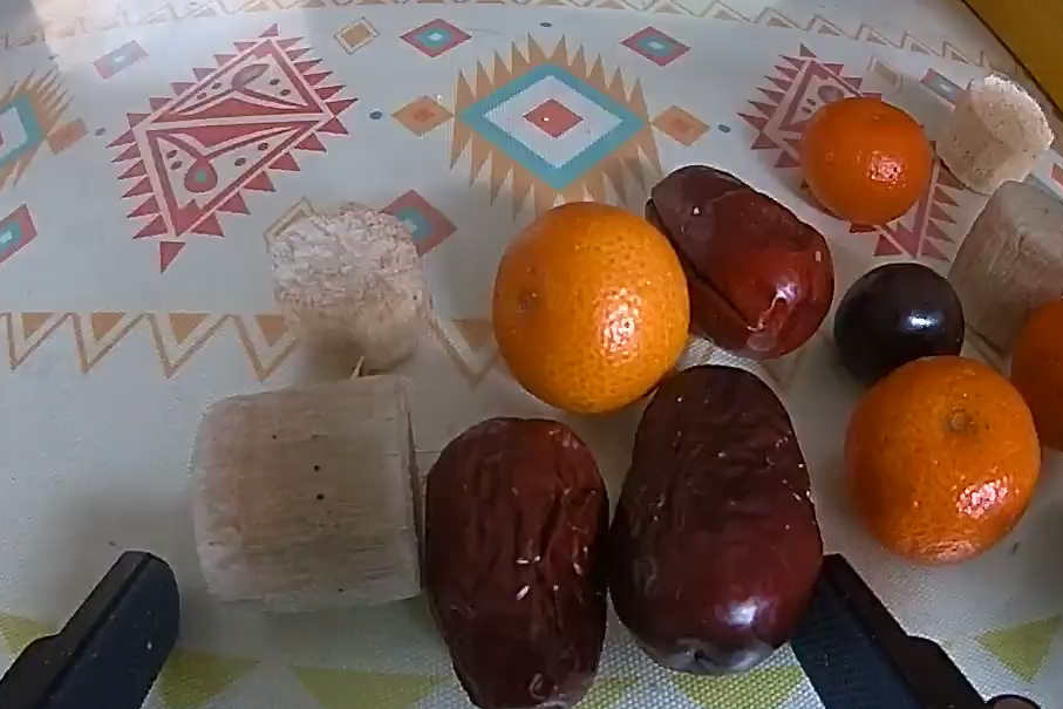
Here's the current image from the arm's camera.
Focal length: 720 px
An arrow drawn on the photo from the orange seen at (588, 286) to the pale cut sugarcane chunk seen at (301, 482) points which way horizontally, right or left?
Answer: Left.
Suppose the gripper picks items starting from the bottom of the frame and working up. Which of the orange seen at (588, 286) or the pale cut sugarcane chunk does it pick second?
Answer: The orange.
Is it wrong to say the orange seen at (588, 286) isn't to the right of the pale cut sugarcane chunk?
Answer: Yes.
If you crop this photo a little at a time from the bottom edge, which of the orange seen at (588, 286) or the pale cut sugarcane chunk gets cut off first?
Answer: The pale cut sugarcane chunk.
